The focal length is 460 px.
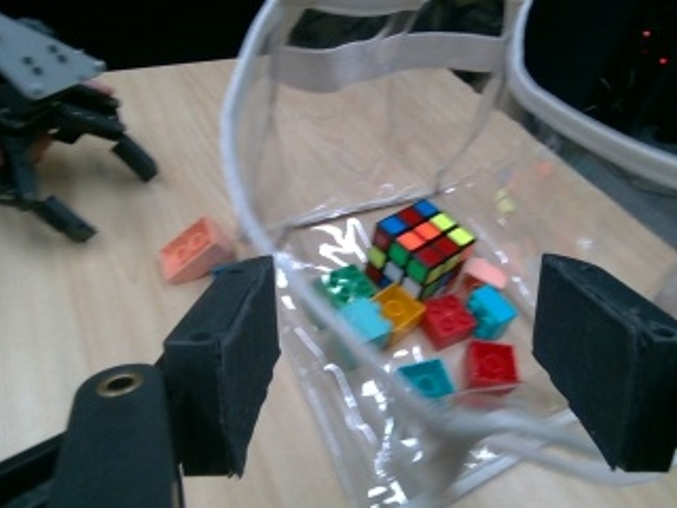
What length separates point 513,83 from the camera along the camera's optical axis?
0.23 m

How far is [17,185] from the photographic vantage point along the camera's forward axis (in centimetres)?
33.3

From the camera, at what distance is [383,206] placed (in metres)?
0.43

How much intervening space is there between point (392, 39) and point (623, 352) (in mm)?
266

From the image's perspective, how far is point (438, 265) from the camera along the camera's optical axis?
320 mm

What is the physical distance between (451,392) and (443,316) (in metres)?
0.06

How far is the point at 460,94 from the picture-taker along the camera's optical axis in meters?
0.43

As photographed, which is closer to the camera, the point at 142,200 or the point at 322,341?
the point at 322,341

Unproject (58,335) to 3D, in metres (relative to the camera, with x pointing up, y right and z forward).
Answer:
(-0.054, -0.184, 0.315)

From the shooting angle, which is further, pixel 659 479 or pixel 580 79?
pixel 580 79

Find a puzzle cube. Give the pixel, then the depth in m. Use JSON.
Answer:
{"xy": [424, 246], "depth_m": 0.326}

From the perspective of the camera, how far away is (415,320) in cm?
33.3

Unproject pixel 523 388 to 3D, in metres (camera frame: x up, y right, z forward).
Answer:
(-0.096, 0.133, 0.321)

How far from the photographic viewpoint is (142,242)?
1.237 feet

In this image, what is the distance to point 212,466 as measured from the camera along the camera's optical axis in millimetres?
72

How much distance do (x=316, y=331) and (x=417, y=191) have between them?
190 mm

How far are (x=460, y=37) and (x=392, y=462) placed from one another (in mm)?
286

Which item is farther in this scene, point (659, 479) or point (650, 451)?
point (659, 479)
